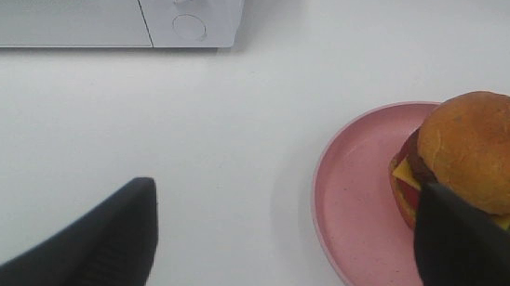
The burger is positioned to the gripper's right.
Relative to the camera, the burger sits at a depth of 31.7 centimetres.
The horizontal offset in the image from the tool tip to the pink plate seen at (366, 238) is 6.2 centimetres right.
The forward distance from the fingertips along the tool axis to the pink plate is 19.7 centimetres.
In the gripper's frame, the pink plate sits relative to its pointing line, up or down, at 16.4 centimetres down.
